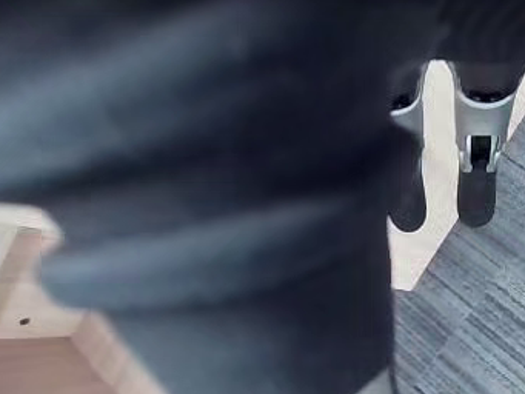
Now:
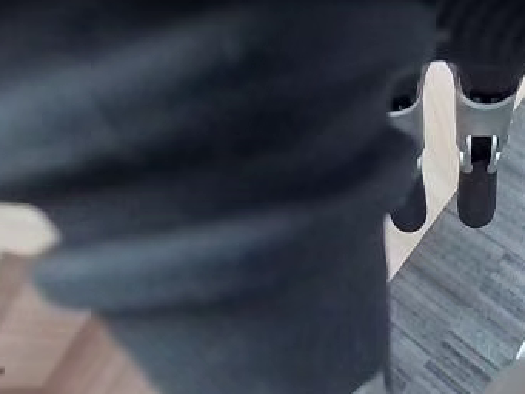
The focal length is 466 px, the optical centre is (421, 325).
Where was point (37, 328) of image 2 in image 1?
hidden
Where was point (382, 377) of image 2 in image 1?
on the gripper
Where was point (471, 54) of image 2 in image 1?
on the gripper
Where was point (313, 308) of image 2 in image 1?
on the gripper
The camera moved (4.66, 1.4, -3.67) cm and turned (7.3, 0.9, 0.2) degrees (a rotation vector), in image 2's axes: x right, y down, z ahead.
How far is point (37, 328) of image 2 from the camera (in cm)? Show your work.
Match in image 1: hidden, so can't triangulate
Estimated depth ≈ 69.2 cm
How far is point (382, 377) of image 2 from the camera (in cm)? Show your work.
Match in image 1: it moves with the camera, so can't triangulate
Estimated depth ≈ 6.8 cm
